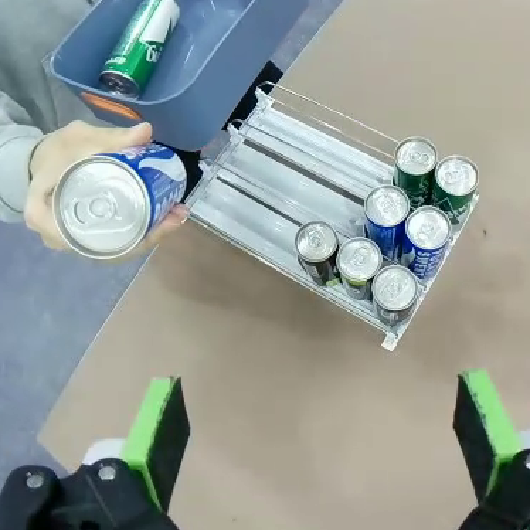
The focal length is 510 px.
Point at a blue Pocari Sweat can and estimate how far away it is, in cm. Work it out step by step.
Position in the image: (387, 200)
Edge pixels: (366, 223), (404, 223)
Apparent span = 404 - 366 = 38 px
True span ≈ 4.3 cm
Depth = focal length · true span / apparent span = 510 · 4.3 / 38 = 57.7 cm
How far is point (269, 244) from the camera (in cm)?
72.3
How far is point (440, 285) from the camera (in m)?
0.679
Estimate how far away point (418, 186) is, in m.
0.609
